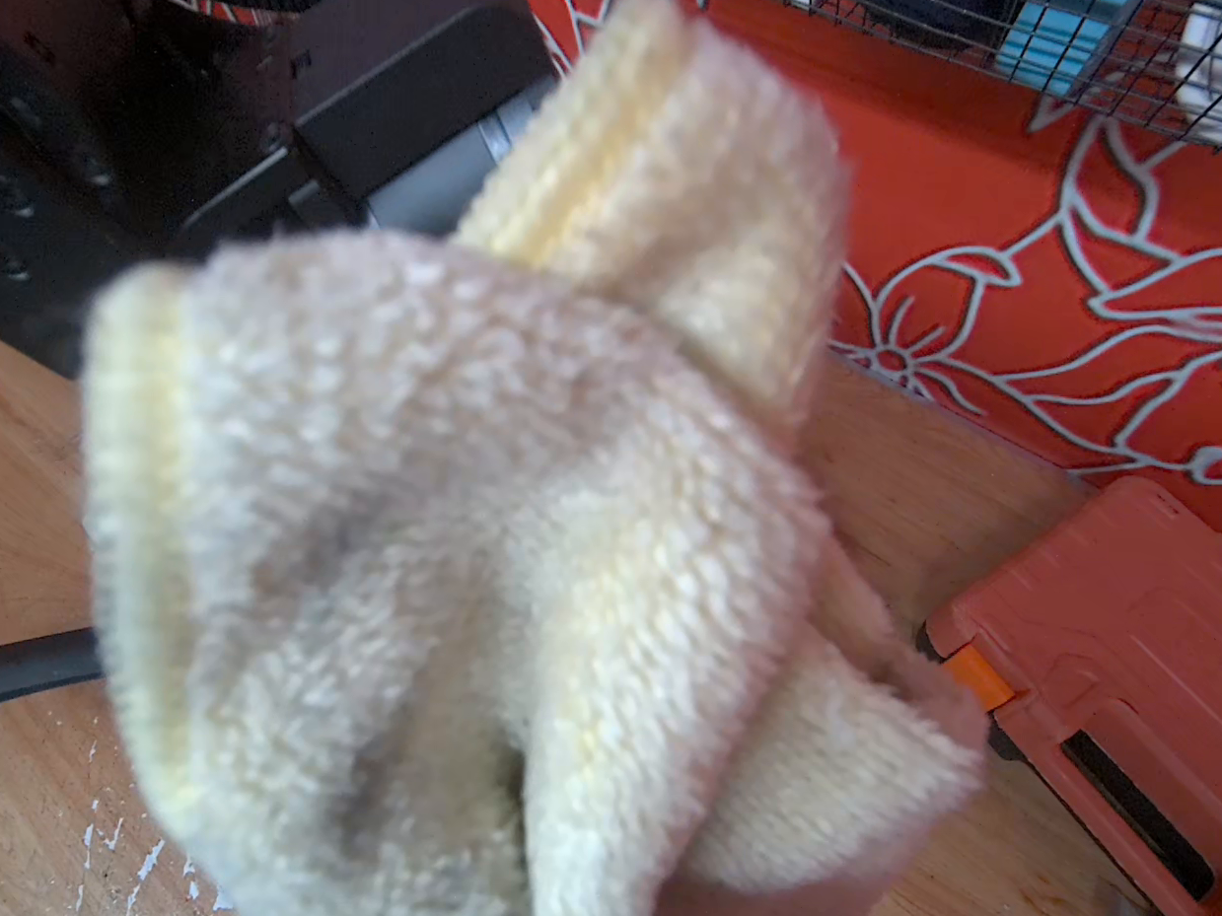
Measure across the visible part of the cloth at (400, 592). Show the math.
Physical size ≈ 6.4 cm
Edges: (107, 668), (813, 487)
Apparent size = √((813 − 107)² + (668 − 487)²) = 729 px
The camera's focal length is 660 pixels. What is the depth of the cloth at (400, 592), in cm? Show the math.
Depth = focal length × physical size ÷ apparent size = 660 × 6.4 ÷ 729 = 5.8 cm
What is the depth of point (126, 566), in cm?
5.3
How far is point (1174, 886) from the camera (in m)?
0.34
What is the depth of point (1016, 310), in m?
0.47
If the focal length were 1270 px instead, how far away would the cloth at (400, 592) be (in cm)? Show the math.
Depth = focal length × physical size ÷ apparent size = 1270 × 6.4 ÷ 729 = 11.1 cm
